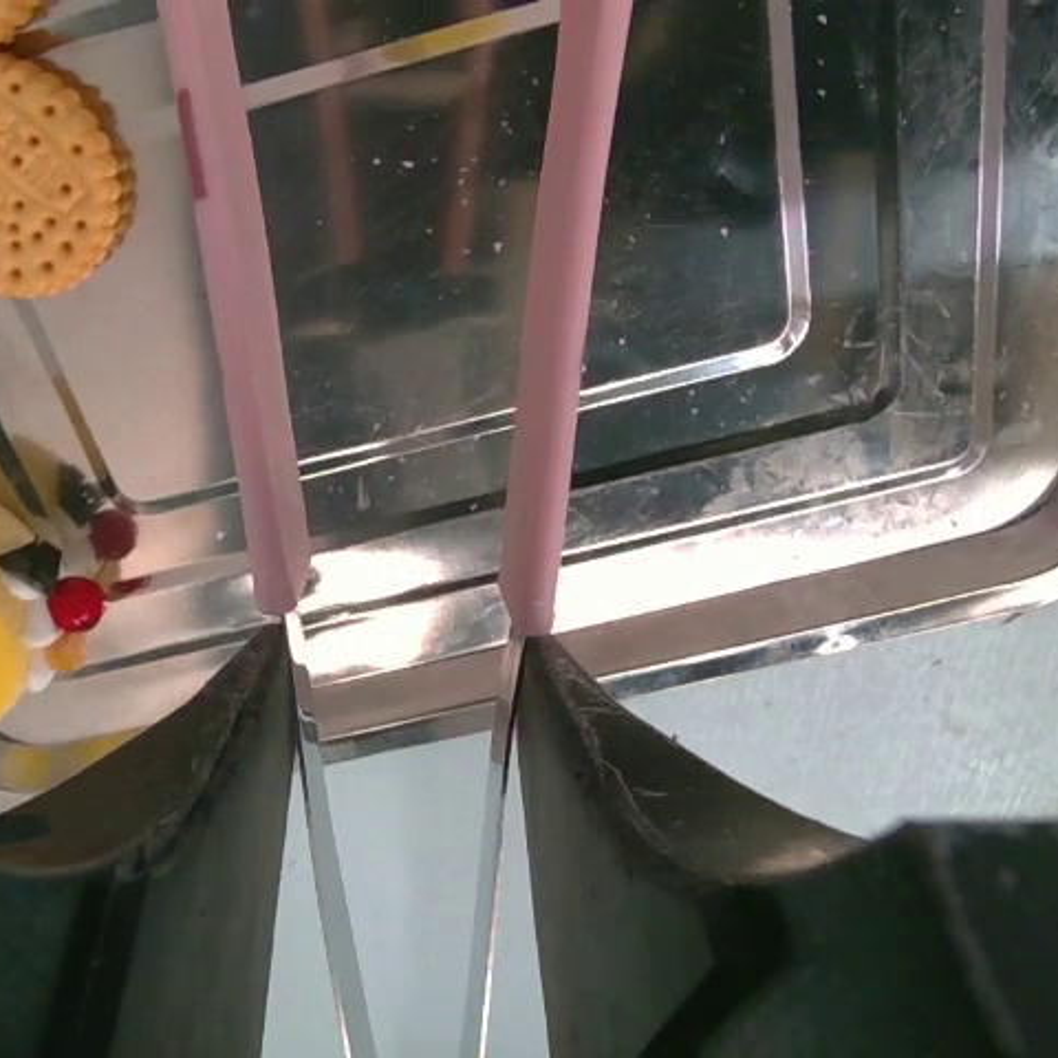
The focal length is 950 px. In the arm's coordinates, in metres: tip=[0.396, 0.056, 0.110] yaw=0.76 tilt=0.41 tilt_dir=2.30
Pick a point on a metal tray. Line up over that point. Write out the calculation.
Metal tray: pixel (904, 274)
Going straight down, the gripper lands at: (411, 420)
Offset right in the picture ≈ 0.116 m
Offset up in the picture ≈ 0.036 m
Picture right, in the arm's axes = (cos(yaw), sin(yaw)) = (cos(0.76), sin(0.76)) = (0.725, 0.689)
Picture up, in the arm's axes = (-sin(yaw), cos(yaw)) = (-0.689, 0.725)
Move = offset right * picture right + offset up * picture up = 0.116 * (0.725, 0.689) + 0.036 * (-0.689, 0.725) = (0.059, 0.106) m
New position = tip + move = (0.396, 0.056) + (0.059, 0.106) = (0.455, 0.162) m
Distance to move = sqrt(0.059^2 + 0.106^2) = 0.121 m
Lined up to begin with (within 0.02 m)? 0.121 >= 0.02, so no
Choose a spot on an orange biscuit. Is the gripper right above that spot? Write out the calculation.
Orange biscuit: pixel (9, 175)
Going straight down, the gripper lands at: (411, 420)
Offset right in the picture ≈ -0.083 m
Offset up in the picture ≈ 0.061 m
Picture right, in the arm's axes = (cos(yaw), sin(yaw)) = (cos(0.76), sin(0.76)) = (0.725, 0.689)
Picture up, in the arm's axes = (-sin(yaw), cos(yaw)) = (-0.689, 0.725)
Move = offset right * picture right + offset up * picture up = -0.083 * (0.725, 0.689) + 0.061 * (-0.689, 0.725) = (-0.102, -0.013) m
New position = tip + move = (0.396, 0.056) + (-0.102, -0.013) = (0.294, 0.043) m
Distance to move = sqrt((-0.102)^2 + (-0.013)^2) = 0.103 m
Lined up (within 0.02 m)? 0.103 >= 0.02, so no
